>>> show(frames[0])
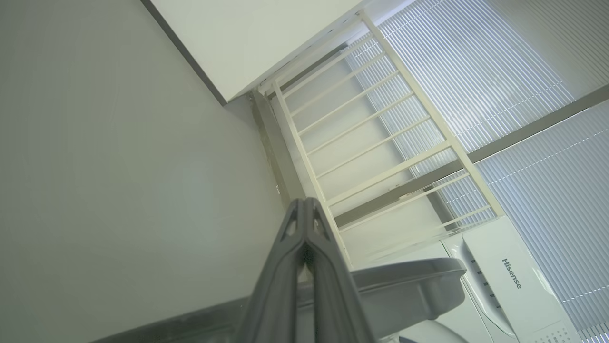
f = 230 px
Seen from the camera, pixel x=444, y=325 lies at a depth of 45.9 cm.
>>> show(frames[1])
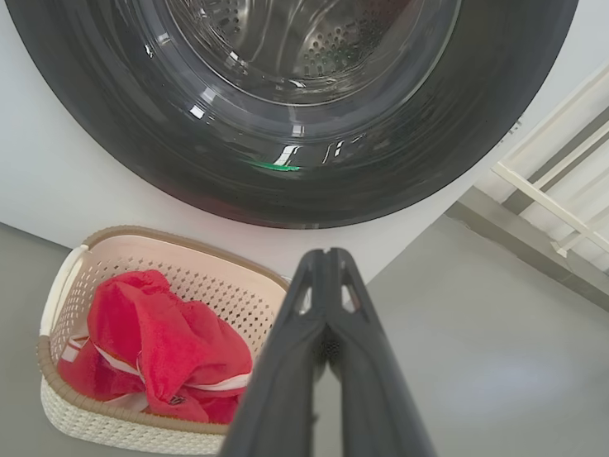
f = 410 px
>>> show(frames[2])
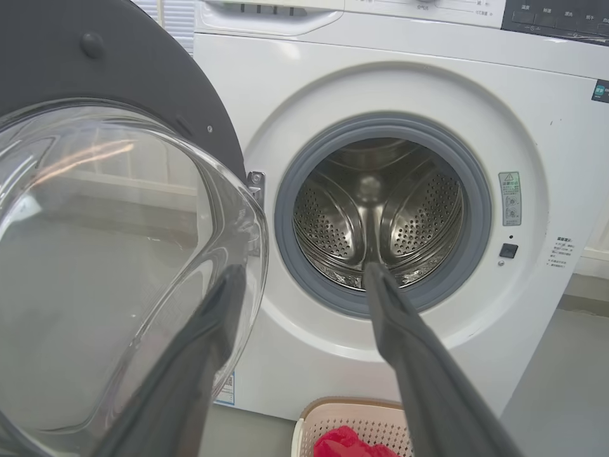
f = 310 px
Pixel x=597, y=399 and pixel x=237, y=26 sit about 133.4 cm from each other.
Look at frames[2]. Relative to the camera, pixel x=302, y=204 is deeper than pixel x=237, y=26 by 9.6 cm.
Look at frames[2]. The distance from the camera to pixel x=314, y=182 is 51.7 cm.
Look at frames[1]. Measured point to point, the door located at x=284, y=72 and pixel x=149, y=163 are 18.7 cm apart.
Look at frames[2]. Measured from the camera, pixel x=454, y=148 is 43.9 cm away.
